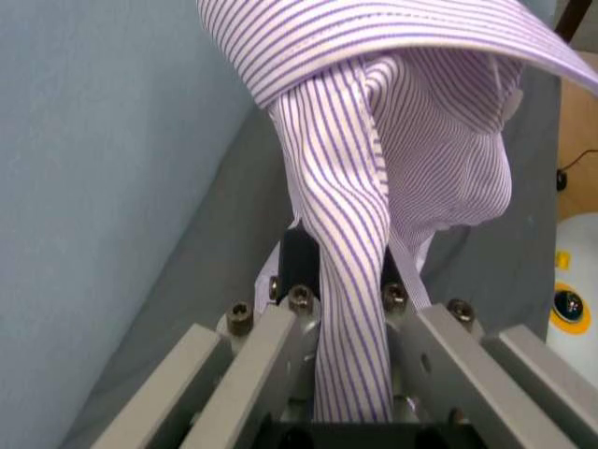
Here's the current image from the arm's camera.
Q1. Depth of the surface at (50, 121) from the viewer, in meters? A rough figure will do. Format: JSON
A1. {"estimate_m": 0.34}

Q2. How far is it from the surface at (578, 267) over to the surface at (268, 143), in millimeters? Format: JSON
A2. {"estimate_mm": 663}

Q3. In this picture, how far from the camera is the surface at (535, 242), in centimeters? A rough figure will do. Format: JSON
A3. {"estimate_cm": 46}

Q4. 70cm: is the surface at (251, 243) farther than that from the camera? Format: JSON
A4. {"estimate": false}

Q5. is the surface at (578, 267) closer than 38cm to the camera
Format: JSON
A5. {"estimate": false}

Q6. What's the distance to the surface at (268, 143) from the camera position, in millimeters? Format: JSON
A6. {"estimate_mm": 633}

